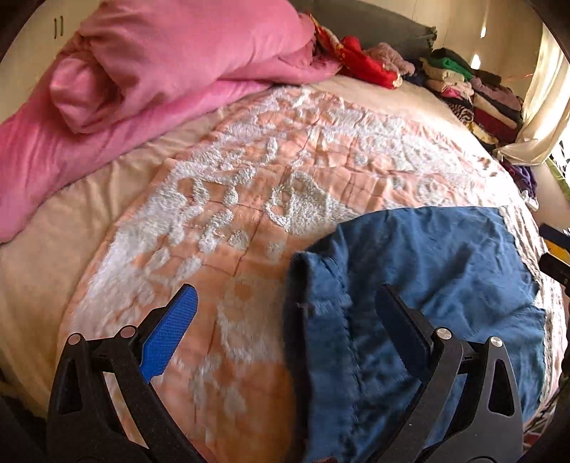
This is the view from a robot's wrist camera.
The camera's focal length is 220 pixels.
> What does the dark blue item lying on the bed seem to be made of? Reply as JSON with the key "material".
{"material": "fabric"}
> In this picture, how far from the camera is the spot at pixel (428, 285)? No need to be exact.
Approx. 170 mm.
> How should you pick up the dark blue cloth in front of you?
Pinch an edge and lift gently.
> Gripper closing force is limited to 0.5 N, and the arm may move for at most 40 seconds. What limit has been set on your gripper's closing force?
0.5 N
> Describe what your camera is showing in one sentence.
A dark blue garment lies loosely spread on a bed with a pink and white patterned cover, with a bunched pink blanket at the upper left, piles of folded clothes in the background, and black and blue gripper fingers in the foreground.
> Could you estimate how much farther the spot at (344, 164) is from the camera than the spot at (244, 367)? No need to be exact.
Approx. 143 mm.
